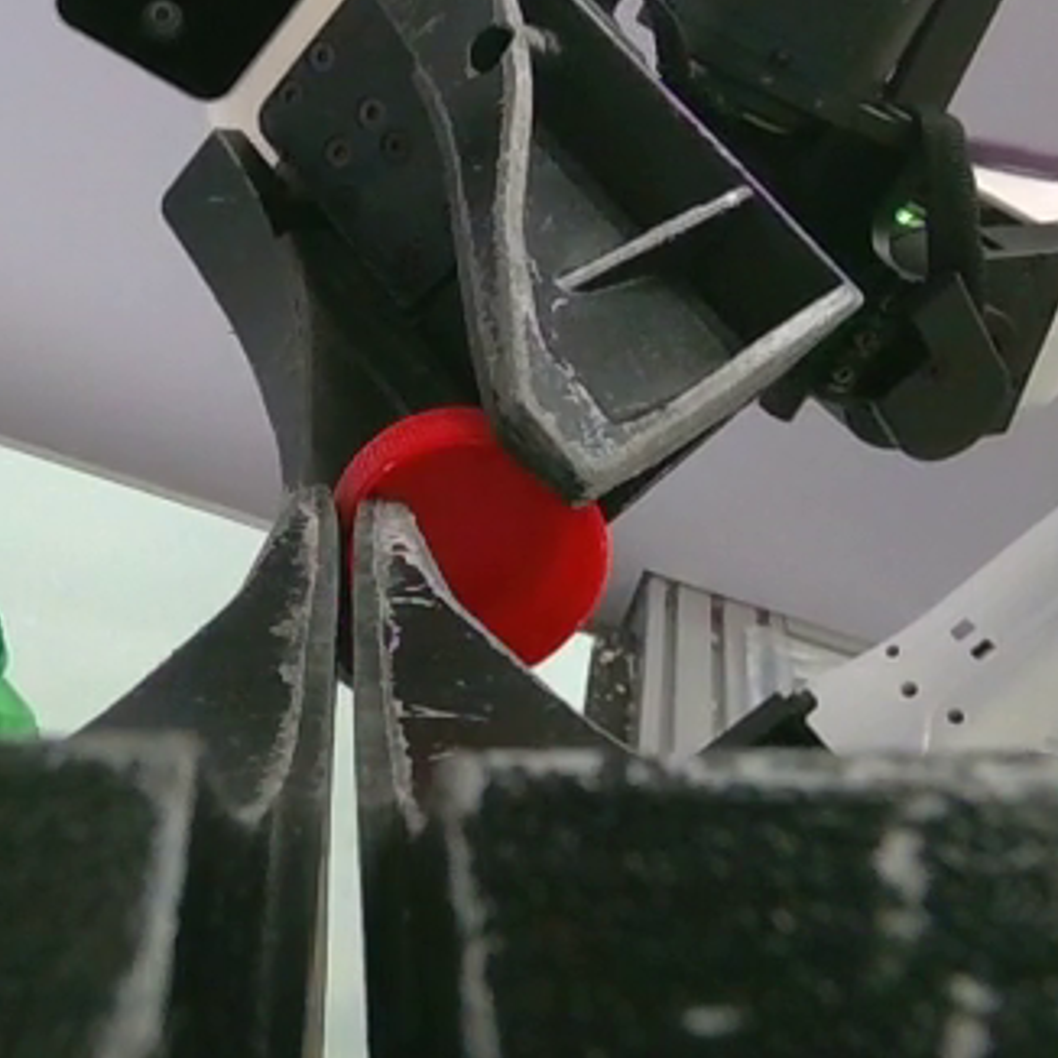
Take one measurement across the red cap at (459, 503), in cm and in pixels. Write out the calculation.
Physical span ≈ 3.4 cm
Endpoints: (375, 440), (592, 605)
Span in pixels = sqrt((592 - 375)^2 + (605 - 440)^2) = 273 px
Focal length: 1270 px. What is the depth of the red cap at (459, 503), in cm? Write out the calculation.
Distance from the camera = focal length * physical span / span in pixels = 1270 * 3.4 / 273 = 15.8 cm
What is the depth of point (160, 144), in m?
0.790
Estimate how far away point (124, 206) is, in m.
0.812
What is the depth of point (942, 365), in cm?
30.1
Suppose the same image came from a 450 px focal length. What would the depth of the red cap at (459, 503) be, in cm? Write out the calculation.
Distance from the camera = focal length * physical span / span in pixels = 450 * 3.4 / 273 = 5.6 cm
